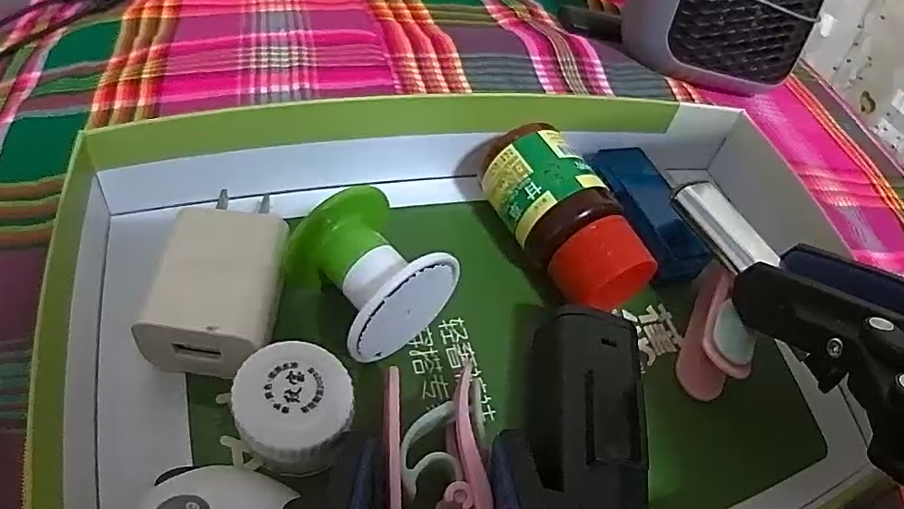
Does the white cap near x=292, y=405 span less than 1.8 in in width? yes
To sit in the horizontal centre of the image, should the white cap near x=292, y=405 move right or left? right
